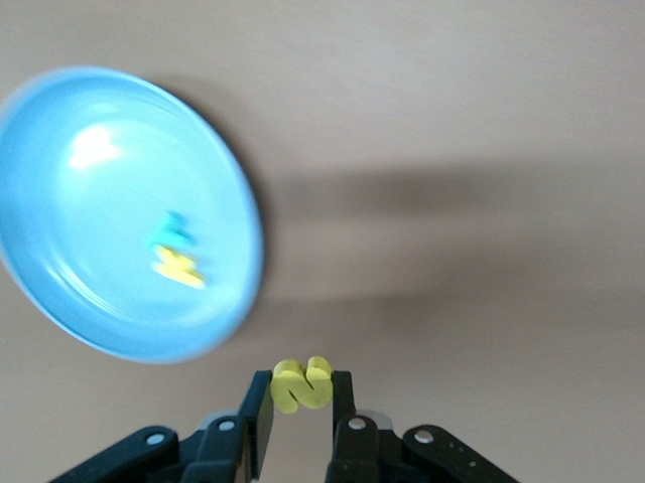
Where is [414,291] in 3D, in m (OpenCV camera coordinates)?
(0.058, 0.030, 0.256)

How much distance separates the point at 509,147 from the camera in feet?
0.723

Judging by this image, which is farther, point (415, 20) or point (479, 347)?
point (479, 347)

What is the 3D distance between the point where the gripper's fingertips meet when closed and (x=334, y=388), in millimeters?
26

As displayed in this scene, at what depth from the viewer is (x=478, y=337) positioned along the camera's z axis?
0.846ft

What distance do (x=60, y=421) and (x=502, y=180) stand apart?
0.420 m

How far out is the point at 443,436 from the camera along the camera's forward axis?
10.9 cm

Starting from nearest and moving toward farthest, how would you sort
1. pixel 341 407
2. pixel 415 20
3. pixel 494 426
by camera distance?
pixel 341 407 → pixel 415 20 → pixel 494 426

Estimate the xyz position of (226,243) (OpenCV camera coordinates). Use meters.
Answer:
(-0.066, -0.002, 0.261)

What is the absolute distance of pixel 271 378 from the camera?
0.511 ft

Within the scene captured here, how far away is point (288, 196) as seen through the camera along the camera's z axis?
252 mm

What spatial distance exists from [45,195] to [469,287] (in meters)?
0.296

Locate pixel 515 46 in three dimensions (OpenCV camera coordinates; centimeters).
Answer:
(10.1, -10.6, 20.5)

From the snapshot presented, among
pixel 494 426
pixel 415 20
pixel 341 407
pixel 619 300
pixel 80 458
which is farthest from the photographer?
pixel 80 458

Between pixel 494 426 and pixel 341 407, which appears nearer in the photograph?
pixel 341 407

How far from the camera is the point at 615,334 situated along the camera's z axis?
9.49 inches

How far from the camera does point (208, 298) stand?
0.277 meters

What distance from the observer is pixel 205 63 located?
0.237m

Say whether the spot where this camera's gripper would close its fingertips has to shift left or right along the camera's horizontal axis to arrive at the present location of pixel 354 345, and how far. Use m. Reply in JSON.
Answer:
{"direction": "right", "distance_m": 0.031}

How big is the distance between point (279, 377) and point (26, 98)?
0.767 feet

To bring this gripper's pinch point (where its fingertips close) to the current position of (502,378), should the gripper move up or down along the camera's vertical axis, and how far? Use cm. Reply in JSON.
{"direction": "down", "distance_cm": 2.8}

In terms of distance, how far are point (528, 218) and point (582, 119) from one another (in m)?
0.060

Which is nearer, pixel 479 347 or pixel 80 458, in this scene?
pixel 479 347

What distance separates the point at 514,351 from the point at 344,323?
0.374ft

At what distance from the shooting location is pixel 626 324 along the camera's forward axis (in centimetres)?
23.8

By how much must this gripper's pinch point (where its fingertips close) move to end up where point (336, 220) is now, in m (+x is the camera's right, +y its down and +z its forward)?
(0.017, -0.078, 0.087)

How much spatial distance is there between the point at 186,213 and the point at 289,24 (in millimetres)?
134
